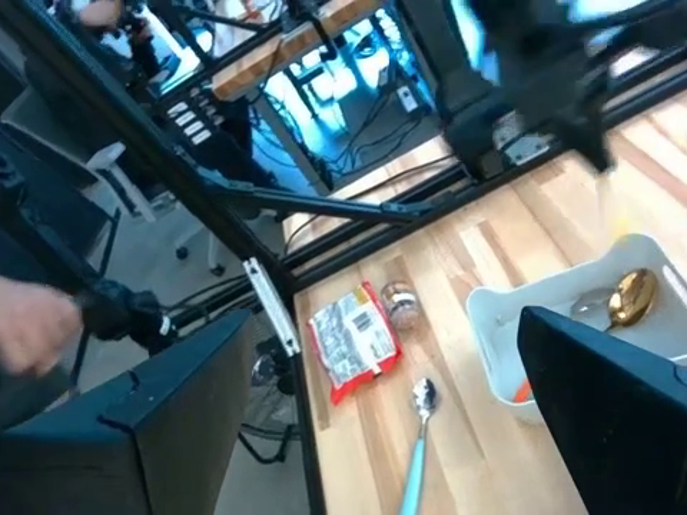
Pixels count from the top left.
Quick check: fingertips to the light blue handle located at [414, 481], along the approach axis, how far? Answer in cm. It's 27.4 cm.
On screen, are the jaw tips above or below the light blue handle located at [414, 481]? The jaw tips appear above the light blue handle located at [414, 481] in the picture.
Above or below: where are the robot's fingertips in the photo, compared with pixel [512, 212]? In the photo, the robot's fingertips are below pixel [512, 212].
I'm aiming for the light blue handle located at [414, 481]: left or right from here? Hmm, right.
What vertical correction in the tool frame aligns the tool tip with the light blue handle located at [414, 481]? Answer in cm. 33.9 cm down.
